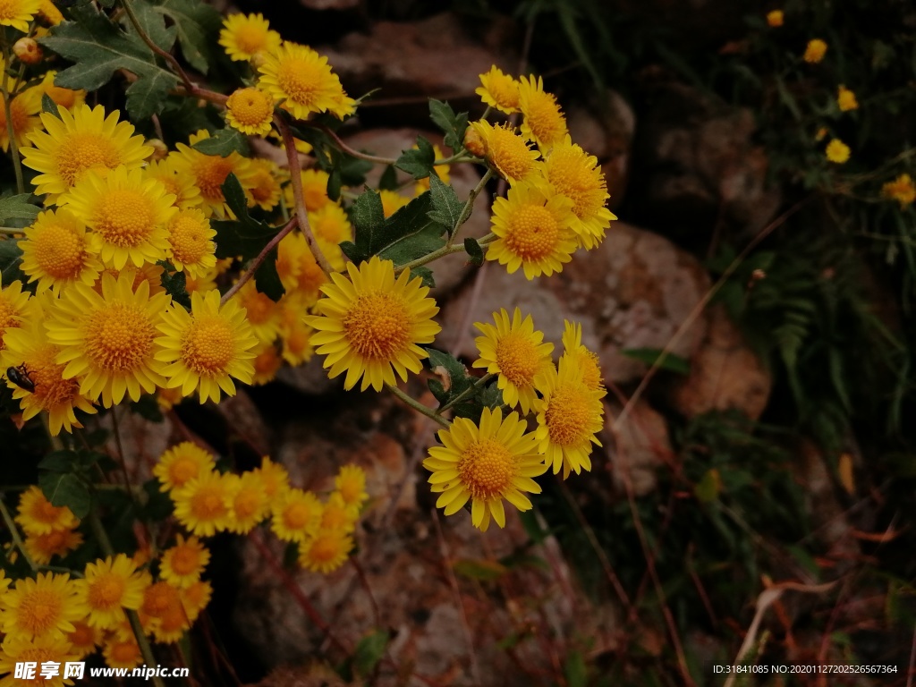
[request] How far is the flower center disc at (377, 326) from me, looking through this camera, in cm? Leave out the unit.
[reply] 16.5
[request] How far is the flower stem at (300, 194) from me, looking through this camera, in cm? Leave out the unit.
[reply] 18.8
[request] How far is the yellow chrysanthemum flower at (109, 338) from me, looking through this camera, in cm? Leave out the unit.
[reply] 15.9
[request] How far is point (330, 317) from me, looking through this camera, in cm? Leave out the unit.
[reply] 16.8
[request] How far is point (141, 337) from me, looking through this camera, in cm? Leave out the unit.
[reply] 16.2
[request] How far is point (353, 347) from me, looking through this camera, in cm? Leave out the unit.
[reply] 16.9
